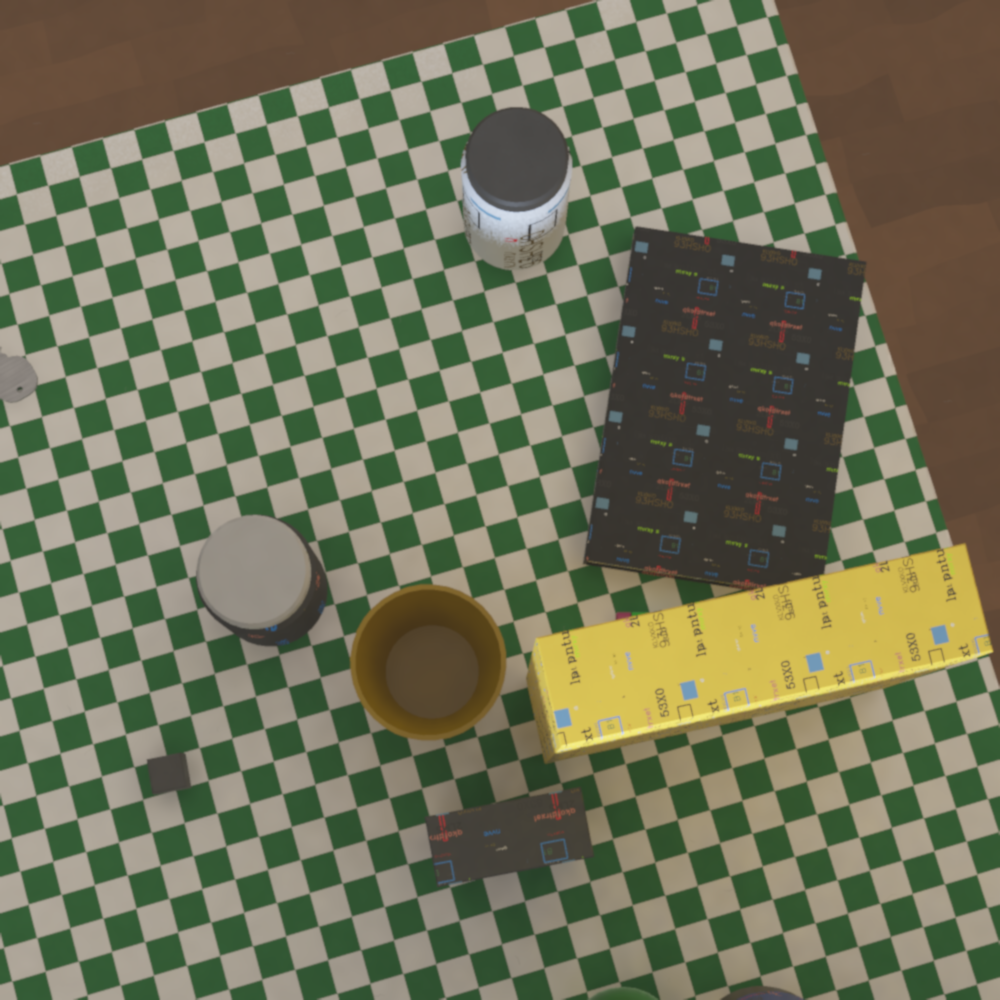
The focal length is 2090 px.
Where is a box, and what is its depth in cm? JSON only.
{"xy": [509, 837], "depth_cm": 109.3}
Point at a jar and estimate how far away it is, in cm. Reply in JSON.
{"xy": [515, 187], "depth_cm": 118.0}
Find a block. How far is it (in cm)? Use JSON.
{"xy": [169, 773], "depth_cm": 124.3}
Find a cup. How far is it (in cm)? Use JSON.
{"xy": [428, 662], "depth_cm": 127.1}
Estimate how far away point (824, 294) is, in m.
1.289
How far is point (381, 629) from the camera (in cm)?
122.8
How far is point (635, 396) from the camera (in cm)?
127.9
